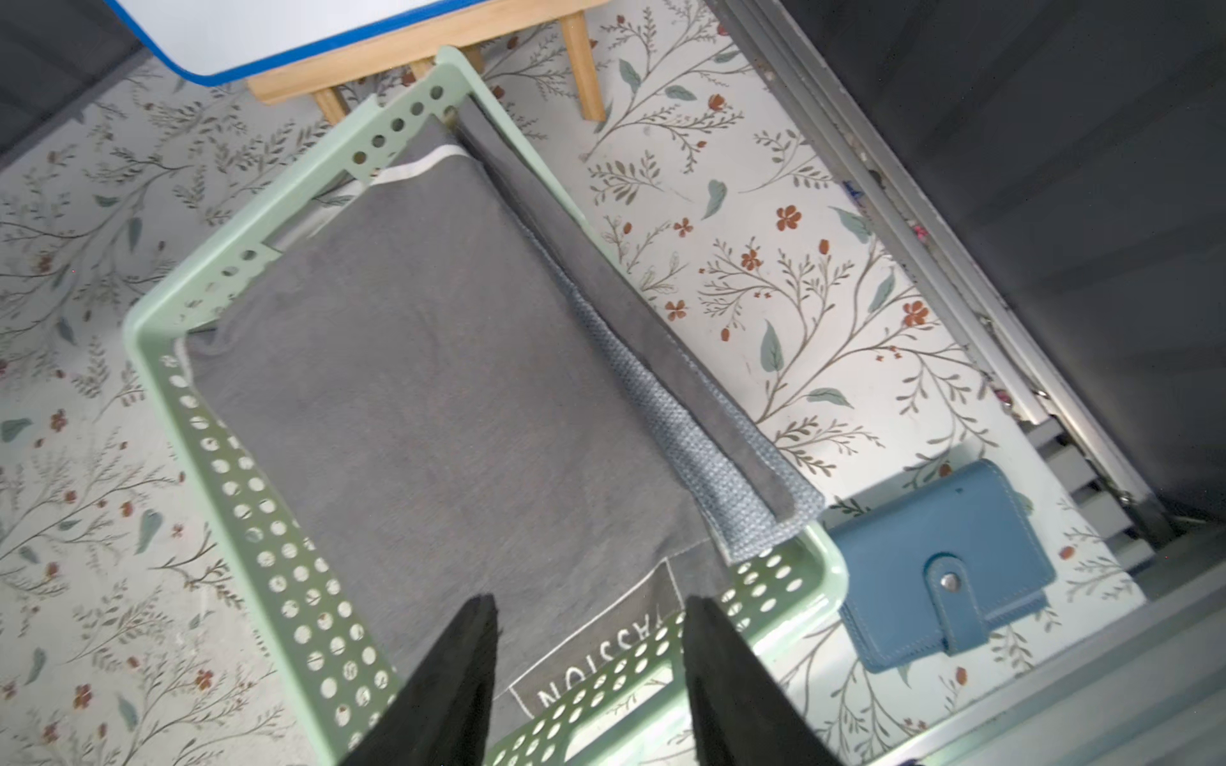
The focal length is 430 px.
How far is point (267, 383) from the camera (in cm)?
23.5
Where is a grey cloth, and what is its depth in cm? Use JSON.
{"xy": [410, 381], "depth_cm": 23.7}
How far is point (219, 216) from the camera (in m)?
0.359
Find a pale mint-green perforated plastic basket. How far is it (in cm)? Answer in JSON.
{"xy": [347, 687], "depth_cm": 23.8}
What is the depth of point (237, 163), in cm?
36.2
